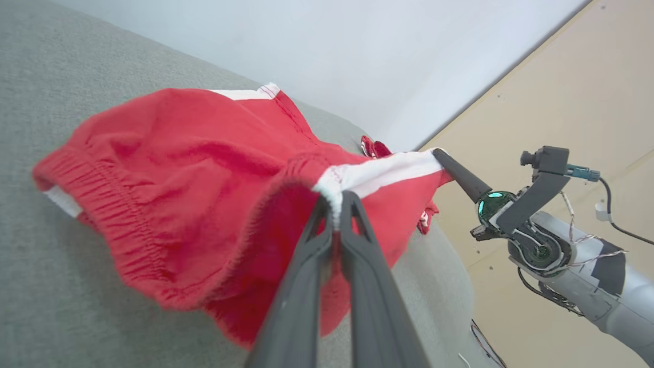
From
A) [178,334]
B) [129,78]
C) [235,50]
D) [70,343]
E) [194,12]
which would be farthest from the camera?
[235,50]

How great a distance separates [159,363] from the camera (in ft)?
0.42

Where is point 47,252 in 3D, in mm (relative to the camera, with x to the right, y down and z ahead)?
(-121, 30, 118)

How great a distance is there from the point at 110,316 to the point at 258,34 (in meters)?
0.53

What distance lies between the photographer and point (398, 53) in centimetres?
79.1

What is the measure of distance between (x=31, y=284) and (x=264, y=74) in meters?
0.57

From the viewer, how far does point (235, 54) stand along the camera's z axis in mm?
533

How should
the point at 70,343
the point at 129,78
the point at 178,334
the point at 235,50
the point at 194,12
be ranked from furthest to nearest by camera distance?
1. the point at 235,50
2. the point at 194,12
3. the point at 129,78
4. the point at 178,334
5. the point at 70,343

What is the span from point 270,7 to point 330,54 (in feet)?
0.65

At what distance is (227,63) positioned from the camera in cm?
53.7

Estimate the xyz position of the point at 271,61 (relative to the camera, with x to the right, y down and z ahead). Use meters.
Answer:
(-0.119, -0.264, 0.590)

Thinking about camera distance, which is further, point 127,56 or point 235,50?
point 235,50

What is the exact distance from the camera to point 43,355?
0.10 meters

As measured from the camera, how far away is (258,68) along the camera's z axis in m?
0.59

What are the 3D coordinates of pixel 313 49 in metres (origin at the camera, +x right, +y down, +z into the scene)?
(-0.031, -0.308, 0.625)

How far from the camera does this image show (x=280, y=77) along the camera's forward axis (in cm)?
63.7

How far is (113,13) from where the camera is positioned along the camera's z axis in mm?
371

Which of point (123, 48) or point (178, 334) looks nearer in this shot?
point (178, 334)

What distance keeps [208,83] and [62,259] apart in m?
0.24

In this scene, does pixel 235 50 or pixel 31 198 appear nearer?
pixel 31 198

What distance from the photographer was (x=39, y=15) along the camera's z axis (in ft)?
0.65

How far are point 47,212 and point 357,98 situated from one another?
808mm
